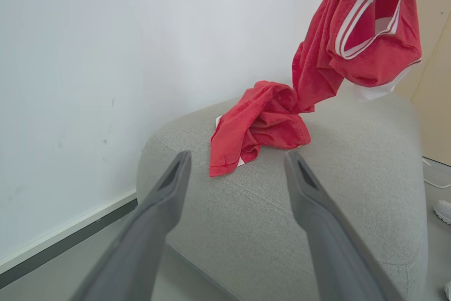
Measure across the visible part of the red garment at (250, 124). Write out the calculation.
Real span ≈ 17.4 cm
Opposite edges: (211, 139), (298, 106)
Span in the image = √((298 - 211)² + (139 - 106)²) = 93 px
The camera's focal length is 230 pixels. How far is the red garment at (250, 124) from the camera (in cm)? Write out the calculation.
Distance from the camera = focal length · real span / span in the image = 230 · 17.4 / 93 = 43.0 cm
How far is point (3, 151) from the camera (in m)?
0.387
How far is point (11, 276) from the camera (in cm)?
45.8
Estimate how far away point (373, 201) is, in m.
0.366
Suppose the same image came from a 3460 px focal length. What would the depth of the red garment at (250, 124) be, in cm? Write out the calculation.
Distance from the camera = focal length · real span / span in the image = 3460 · 17.4 / 93 = 647.4 cm
